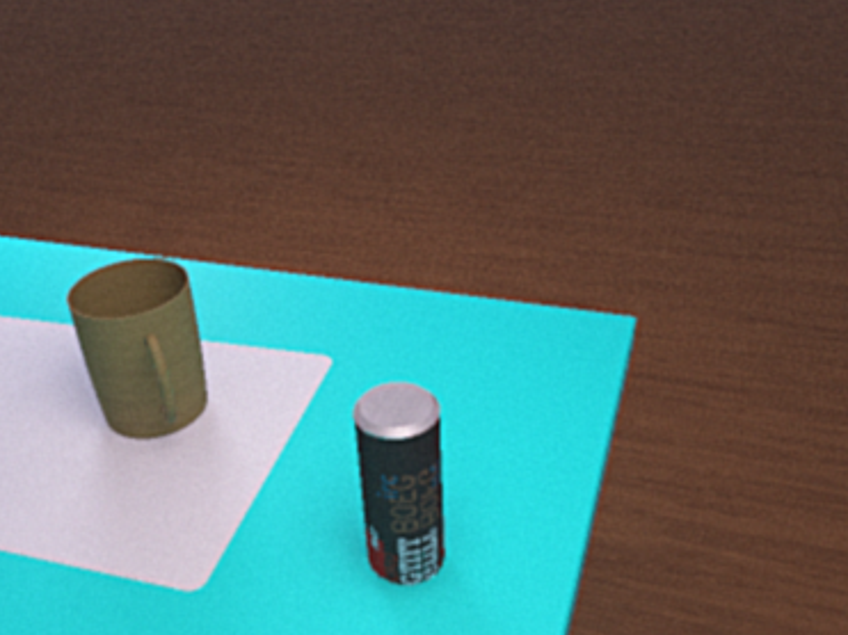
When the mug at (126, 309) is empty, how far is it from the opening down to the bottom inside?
12.0 cm

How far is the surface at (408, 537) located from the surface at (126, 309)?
35.0 cm

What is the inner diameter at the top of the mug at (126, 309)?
9.6 cm

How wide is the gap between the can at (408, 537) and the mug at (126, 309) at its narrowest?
18.5 cm

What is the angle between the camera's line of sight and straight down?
58 degrees

